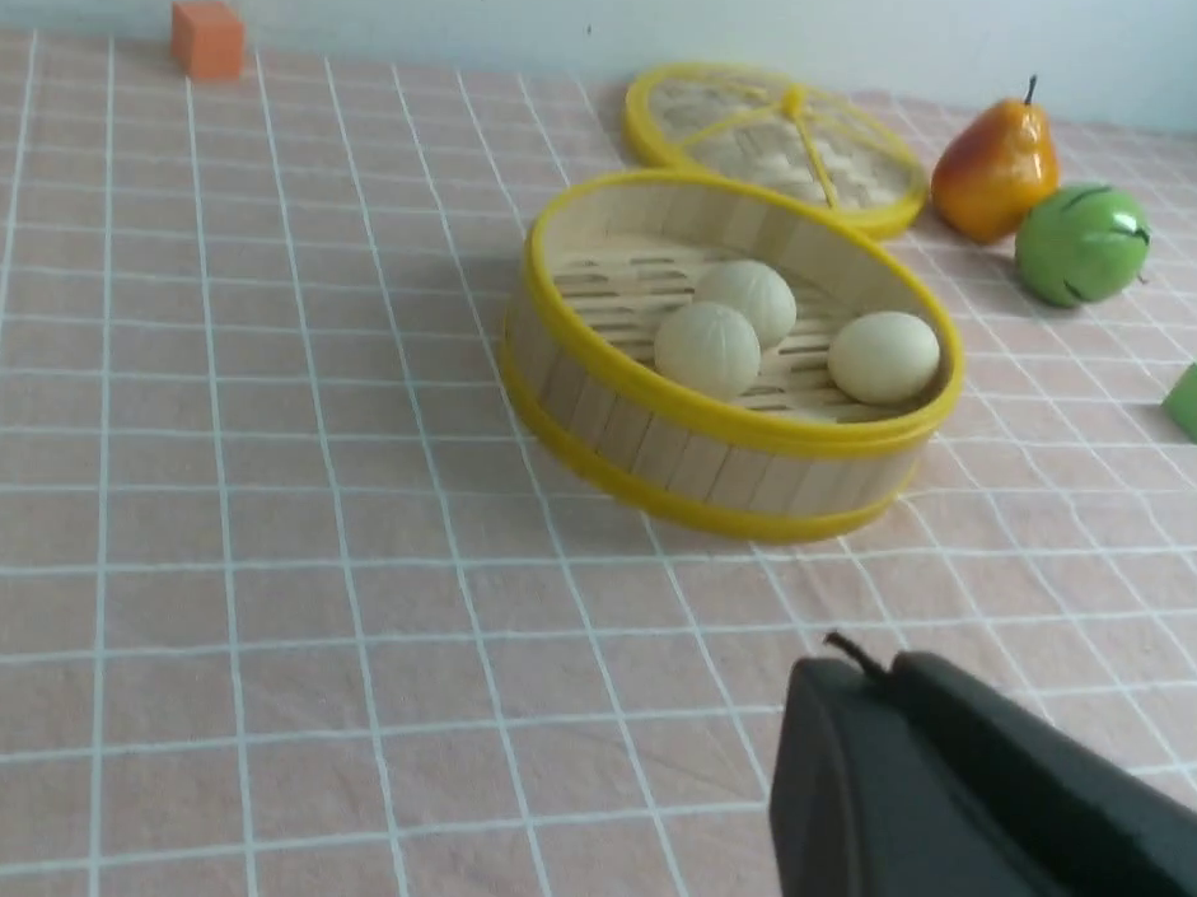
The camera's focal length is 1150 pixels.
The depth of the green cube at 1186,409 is 68.1 cm.
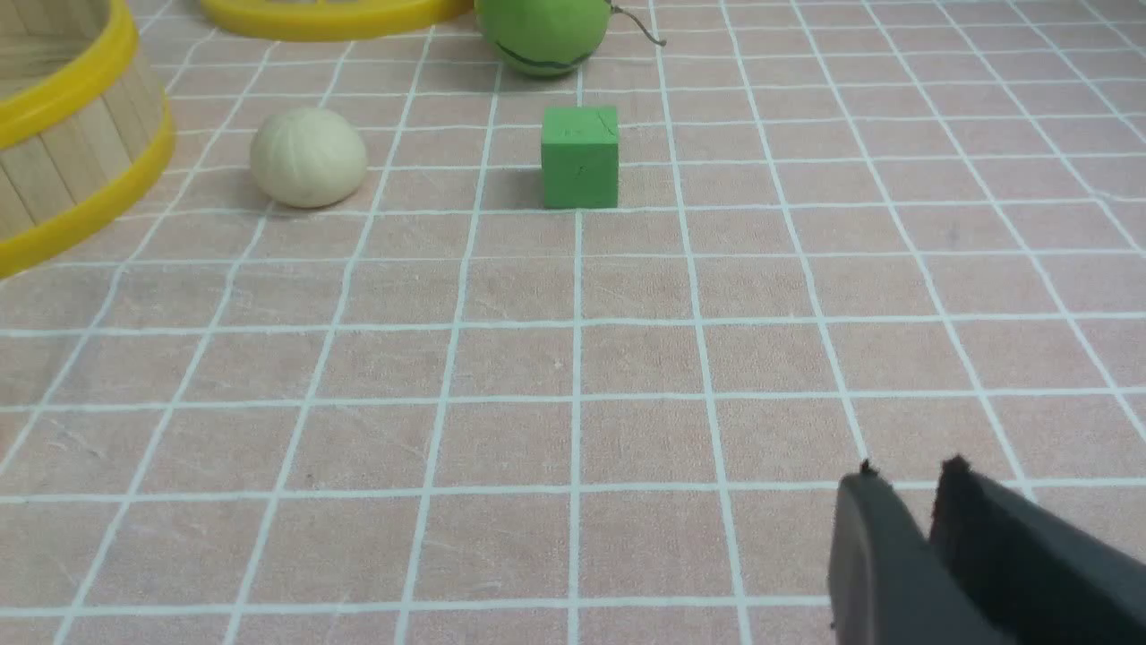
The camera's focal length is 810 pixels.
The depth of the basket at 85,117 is 35.2 cm.
